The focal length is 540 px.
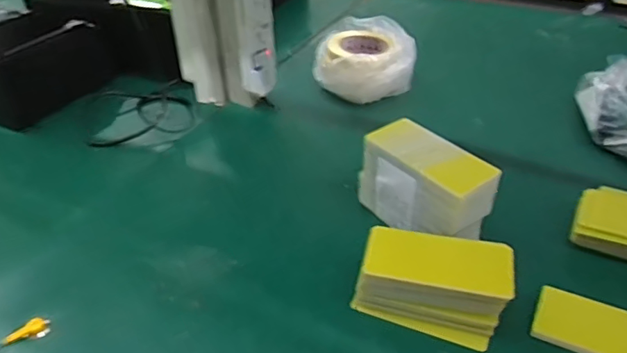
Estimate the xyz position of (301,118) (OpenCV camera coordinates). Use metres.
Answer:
(-0.019, -0.090, 0.860)

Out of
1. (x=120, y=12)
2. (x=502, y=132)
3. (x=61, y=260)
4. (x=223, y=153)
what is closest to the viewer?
(x=61, y=260)

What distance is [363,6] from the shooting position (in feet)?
3.860

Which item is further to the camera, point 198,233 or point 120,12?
point 120,12

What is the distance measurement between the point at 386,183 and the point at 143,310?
0.999ft

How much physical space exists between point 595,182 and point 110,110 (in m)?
0.752

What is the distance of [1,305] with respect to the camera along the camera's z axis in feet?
1.902

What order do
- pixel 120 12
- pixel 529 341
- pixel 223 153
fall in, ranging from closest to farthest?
pixel 529 341, pixel 223 153, pixel 120 12

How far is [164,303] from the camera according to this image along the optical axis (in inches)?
23.00

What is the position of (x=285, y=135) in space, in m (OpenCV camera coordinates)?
(-0.044, -0.062, 0.826)

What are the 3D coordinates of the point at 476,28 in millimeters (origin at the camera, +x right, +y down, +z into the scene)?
(322, -292, 1100)

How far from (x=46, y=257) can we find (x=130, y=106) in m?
0.337

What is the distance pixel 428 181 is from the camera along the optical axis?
0.569 metres

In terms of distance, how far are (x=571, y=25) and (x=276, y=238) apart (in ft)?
2.699

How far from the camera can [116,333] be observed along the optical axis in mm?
557

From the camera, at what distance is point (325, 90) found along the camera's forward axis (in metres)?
0.922

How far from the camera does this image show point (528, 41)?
104.9 cm

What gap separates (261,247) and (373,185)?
152mm

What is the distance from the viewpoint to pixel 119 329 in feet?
1.843

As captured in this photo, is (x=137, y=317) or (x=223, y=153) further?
(x=223, y=153)

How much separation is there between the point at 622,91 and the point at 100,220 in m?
0.746

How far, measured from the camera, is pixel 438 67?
1.026 metres

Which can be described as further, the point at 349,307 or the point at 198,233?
the point at 198,233
